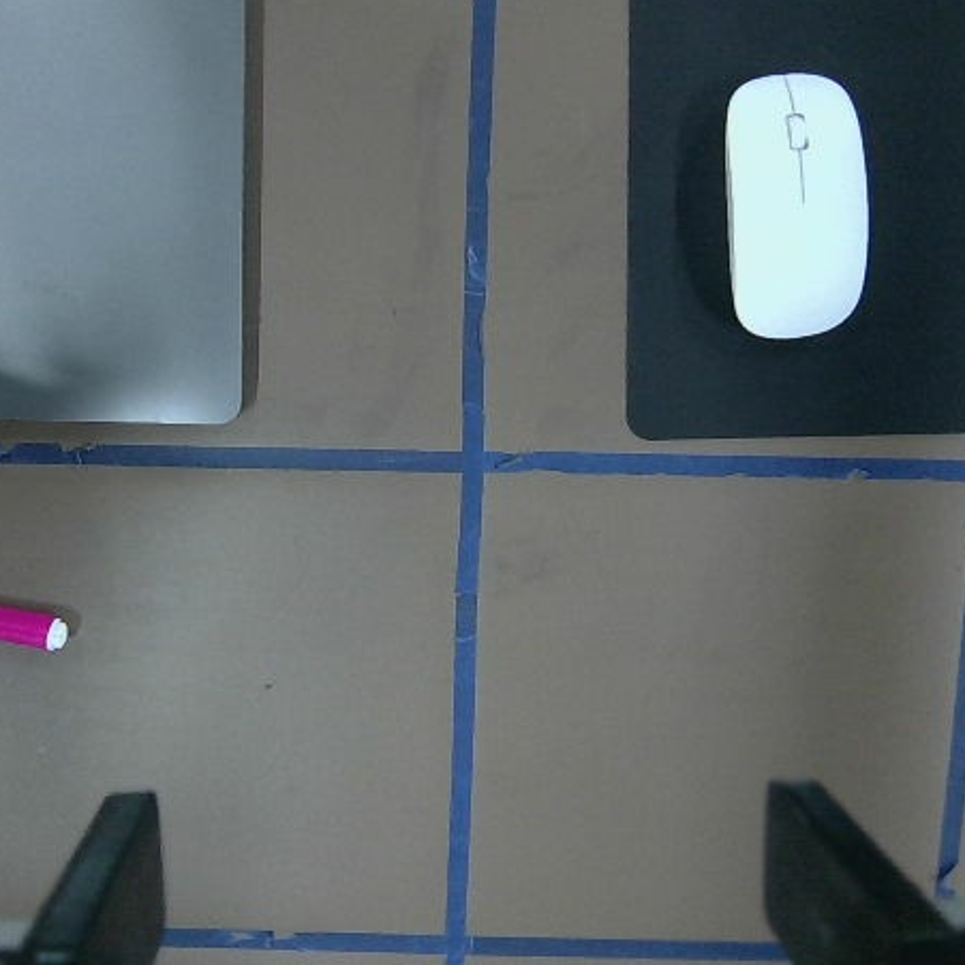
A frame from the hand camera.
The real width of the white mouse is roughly 5.9 centimeters.
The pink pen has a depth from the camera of 46.2 centimeters.
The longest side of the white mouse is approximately 11.3 centimeters.
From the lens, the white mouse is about 42.2 centimeters away.
